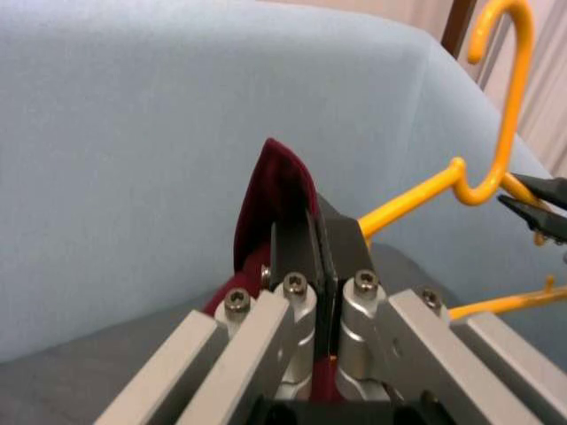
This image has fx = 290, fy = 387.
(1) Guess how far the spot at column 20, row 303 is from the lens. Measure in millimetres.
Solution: That's 429 mm.
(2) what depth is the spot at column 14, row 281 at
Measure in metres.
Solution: The spot at column 14, row 281 sits about 0.416 m away.
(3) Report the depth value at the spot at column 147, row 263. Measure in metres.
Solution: Roughly 0.500 m from the viewpoint.
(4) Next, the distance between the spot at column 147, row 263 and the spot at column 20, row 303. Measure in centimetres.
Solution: They're about 17.7 cm apart.
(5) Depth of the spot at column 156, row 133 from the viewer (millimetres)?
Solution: 427 mm, roughly.
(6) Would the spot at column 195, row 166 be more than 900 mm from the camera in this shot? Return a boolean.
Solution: false
